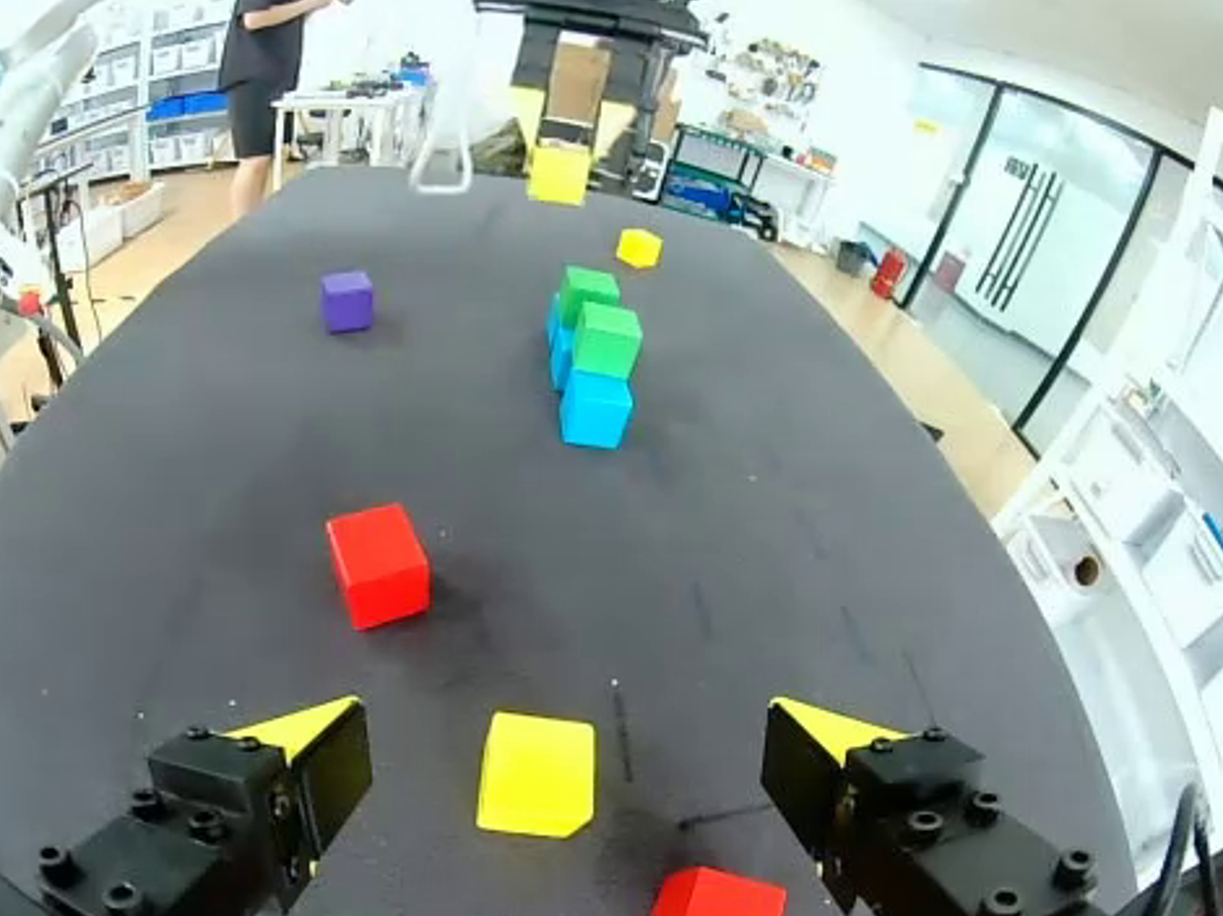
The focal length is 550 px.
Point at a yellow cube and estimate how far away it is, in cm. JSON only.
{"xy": [537, 761], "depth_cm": 14.2}
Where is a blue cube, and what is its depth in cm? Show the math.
Pixel: (597, 409)
Edges: (590, 447), (602, 375)
Apparent size = sqrt((602 - 590)^2 + (447 - 375)^2) = 73 px
Real size ≈ 3.8 cm
Depth = focal length * real size / apparent size = 550 * 3.8 / 73 = 28.6 cm
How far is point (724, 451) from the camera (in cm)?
32.1
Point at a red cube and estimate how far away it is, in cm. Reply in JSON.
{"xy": [381, 565], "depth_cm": 17.5}
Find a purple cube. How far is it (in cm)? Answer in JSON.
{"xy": [347, 292], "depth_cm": 30.0}
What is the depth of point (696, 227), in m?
0.713
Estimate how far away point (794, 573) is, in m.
0.262
